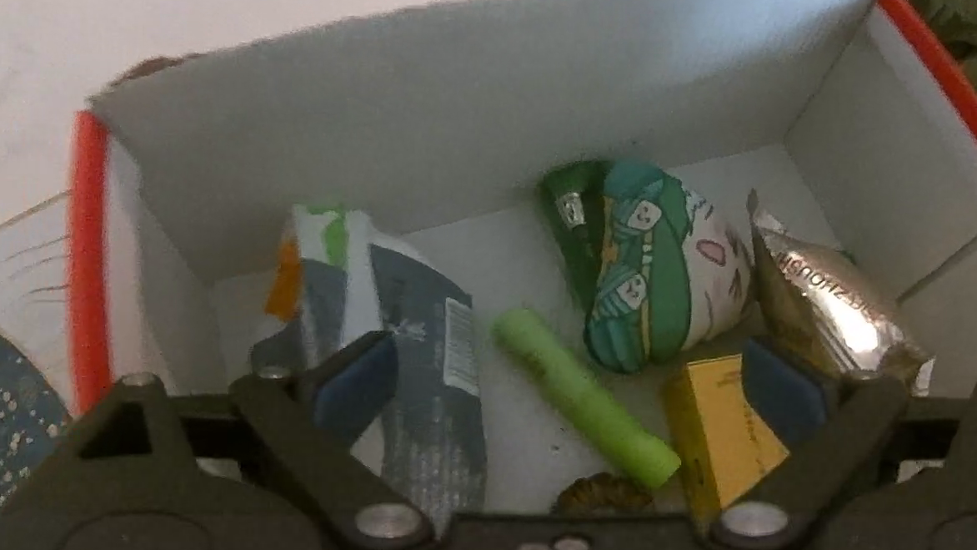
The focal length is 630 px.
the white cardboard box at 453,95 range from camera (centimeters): 19
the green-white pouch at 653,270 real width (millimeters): 63
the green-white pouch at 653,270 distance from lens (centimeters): 21
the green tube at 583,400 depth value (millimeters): 207
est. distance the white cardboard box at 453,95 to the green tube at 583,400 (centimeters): 11
